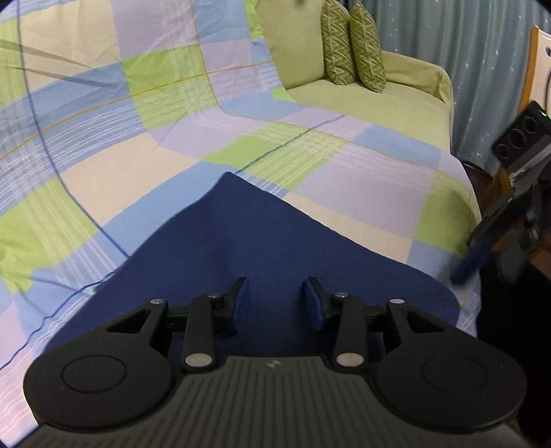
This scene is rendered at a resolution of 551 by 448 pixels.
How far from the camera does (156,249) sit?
177mm

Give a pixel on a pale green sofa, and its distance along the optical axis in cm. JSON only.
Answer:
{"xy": [389, 93], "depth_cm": 84.8}

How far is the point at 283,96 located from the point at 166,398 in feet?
2.10

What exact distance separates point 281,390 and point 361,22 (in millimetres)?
1061

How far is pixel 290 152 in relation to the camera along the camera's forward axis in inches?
13.91

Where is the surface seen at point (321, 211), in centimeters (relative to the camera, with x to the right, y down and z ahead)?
(4.5, -1.4, 26.3)

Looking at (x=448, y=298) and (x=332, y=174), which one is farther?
(x=332, y=174)

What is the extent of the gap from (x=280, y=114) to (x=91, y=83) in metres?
0.35

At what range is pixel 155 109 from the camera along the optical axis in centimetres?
38.7

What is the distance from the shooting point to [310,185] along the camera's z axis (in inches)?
11.61

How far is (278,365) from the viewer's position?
0.199 ft

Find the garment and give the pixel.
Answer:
(248, 241)

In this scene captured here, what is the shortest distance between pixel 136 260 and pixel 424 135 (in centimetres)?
67.8

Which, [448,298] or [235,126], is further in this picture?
[235,126]

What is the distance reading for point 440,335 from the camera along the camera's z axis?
63mm

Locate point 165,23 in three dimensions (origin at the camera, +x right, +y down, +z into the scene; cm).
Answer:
(-20.3, -36.6, 33.1)

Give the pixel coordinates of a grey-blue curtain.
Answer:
[482,69]

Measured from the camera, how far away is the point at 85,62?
254mm

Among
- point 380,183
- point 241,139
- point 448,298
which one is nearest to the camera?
point 448,298

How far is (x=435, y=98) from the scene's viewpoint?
3.108 ft
